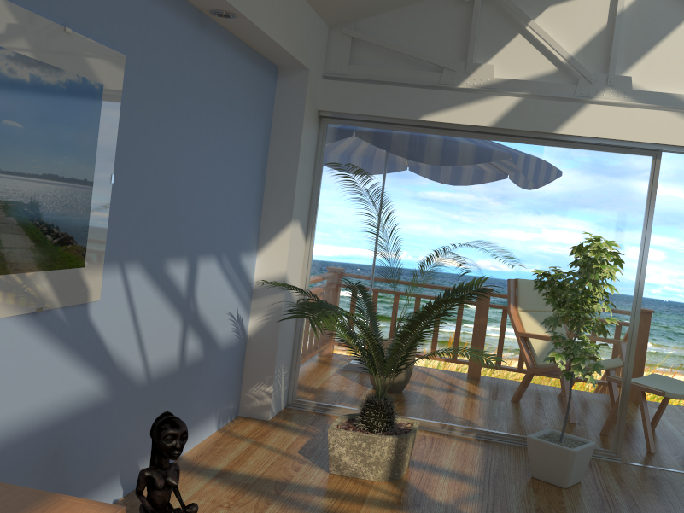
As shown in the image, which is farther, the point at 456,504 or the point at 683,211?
the point at 683,211

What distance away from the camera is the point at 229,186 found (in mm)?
4149

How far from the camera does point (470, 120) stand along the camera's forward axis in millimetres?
4761

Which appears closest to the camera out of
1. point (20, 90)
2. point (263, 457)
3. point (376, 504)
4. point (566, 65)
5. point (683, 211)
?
point (20, 90)

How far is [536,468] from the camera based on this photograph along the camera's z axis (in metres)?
4.20

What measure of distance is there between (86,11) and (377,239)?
2760mm

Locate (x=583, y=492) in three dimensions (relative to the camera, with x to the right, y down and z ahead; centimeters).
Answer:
(132, 128, 409)

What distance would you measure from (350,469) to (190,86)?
6.78ft

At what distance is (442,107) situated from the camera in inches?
189

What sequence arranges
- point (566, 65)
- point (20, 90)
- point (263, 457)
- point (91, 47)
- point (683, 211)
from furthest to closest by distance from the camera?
point (683, 211) > point (566, 65) > point (263, 457) > point (91, 47) > point (20, 90)

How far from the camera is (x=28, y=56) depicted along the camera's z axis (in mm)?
2336

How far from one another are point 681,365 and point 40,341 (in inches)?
400

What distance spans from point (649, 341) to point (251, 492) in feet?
28.8

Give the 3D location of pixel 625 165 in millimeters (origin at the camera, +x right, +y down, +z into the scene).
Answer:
(1786, -576, 4690)

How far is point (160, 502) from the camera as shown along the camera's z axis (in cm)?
293

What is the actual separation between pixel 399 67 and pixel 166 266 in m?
2.26

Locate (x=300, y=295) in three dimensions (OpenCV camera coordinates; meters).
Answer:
(-0.28, 0.26, 5.14)

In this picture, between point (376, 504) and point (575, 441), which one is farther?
point (575, 441)

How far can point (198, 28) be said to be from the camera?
11.5 feet

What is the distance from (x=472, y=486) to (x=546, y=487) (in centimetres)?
44

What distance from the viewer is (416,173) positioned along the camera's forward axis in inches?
196

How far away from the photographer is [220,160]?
3978mm

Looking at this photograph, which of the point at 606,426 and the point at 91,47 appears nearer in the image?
the point at 91,47
